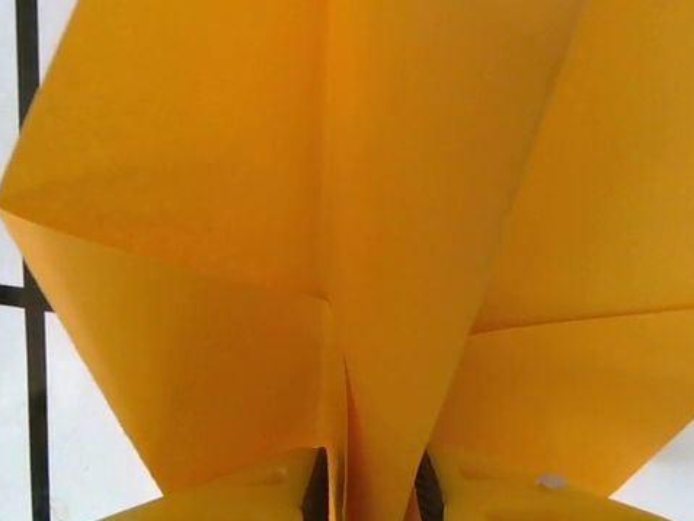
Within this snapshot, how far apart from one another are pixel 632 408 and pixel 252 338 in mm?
63

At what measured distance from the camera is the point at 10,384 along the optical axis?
11.1 cm

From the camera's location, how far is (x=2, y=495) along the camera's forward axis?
0.117 m

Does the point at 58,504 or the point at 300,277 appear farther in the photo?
the point at 58,504

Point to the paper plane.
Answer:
(403, 125)

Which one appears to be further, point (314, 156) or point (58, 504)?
point (58, 504)

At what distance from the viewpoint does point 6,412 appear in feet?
0.369

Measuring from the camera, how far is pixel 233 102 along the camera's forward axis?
79mm

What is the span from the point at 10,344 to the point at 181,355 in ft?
0.158

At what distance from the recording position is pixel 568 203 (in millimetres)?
88

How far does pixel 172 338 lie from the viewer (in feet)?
0.266

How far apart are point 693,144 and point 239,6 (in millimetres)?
69

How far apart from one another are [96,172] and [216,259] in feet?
0.065

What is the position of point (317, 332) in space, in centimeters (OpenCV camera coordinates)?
(-0.5, 1.2, 9.2)

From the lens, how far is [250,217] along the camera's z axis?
0.279 ft

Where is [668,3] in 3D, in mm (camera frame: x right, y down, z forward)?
(46, -37, 80)

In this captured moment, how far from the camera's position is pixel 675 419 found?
9.4cm

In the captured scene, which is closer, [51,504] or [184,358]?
[184,358]
